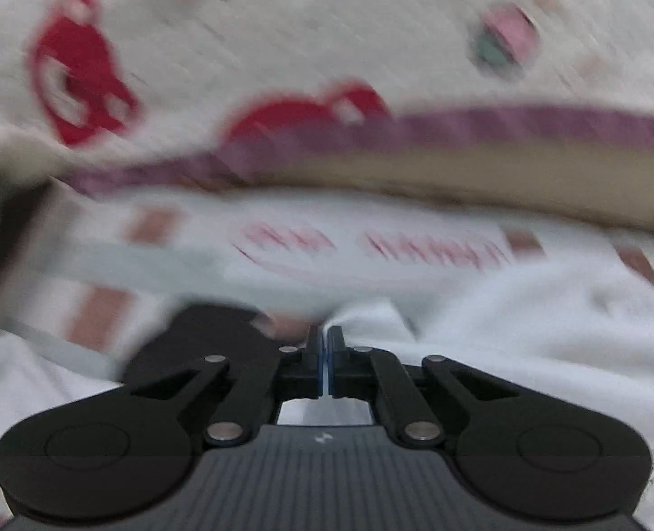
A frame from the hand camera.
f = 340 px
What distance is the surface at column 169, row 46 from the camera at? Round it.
12 inches.
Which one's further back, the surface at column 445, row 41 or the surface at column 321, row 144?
The surface at column 321, row 144.
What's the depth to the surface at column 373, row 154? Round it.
14 inches.
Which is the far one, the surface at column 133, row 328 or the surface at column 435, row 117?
The surface at column 435, row 117.
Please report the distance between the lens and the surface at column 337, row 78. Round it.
12 inches.
